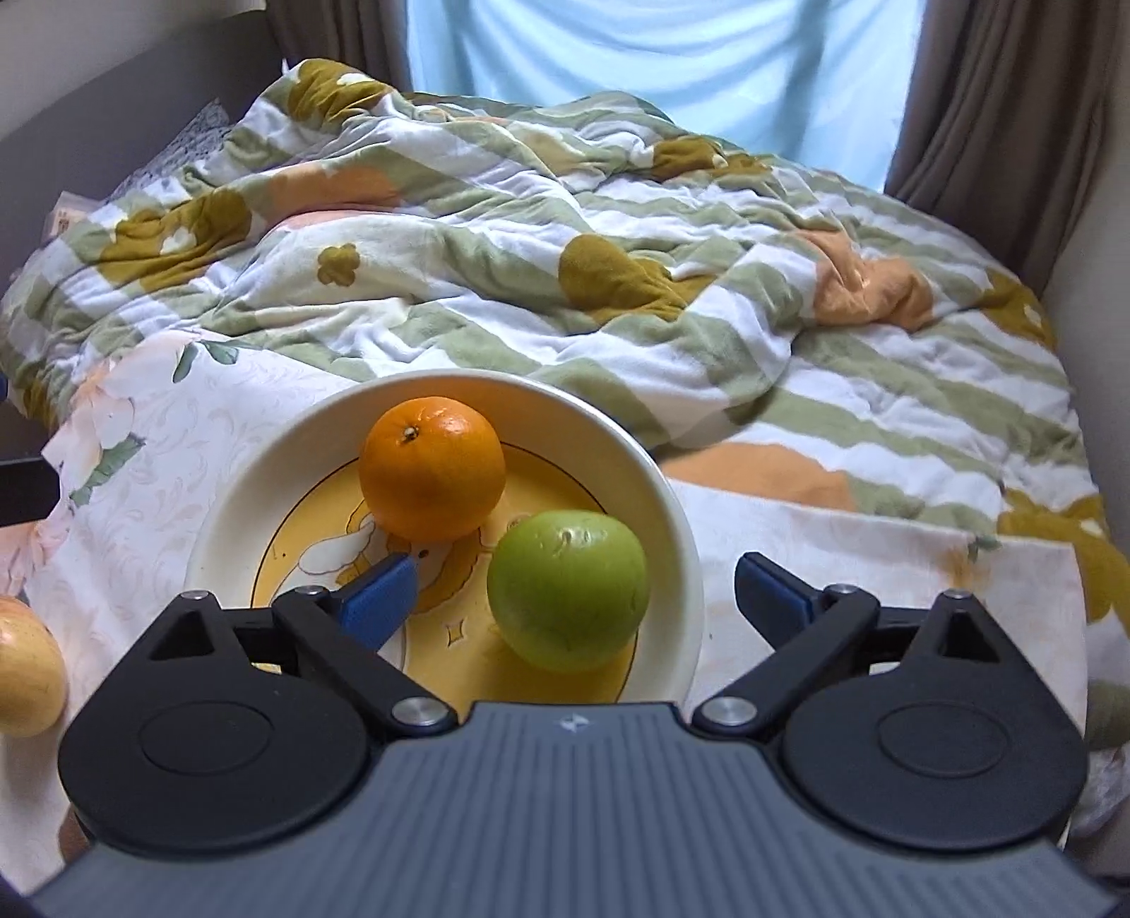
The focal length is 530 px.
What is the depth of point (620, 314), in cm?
54.9
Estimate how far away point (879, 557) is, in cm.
21.3
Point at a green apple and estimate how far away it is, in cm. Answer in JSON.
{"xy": [566, 578], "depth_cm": 15.1}
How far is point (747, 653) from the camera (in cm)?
18.3
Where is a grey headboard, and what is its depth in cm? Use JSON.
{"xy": [229, 58], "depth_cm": 91.7}
